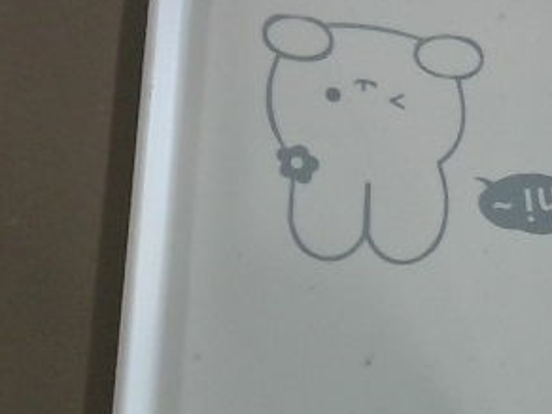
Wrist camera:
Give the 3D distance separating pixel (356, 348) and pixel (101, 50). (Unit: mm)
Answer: Looks like 98 mm.
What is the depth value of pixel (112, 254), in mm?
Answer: Pixel (112, 254) sits about 214 mm away.
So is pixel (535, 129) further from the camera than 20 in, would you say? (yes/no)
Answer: No.
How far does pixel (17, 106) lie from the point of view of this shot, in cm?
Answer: 21.5 cm.
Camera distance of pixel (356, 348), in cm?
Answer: 21.9 cm from the camera.
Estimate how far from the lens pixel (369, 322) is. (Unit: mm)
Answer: Its depth is about 221 mm.
